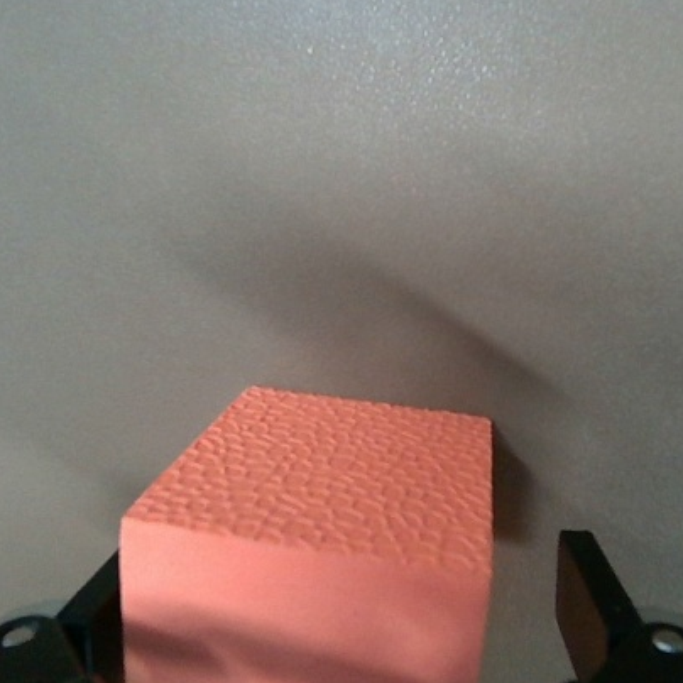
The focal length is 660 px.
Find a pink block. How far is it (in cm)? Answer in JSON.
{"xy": [306, 560], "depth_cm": 10.7}
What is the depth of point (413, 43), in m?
0.141
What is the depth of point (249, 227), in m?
0.154
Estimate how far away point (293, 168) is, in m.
0.150
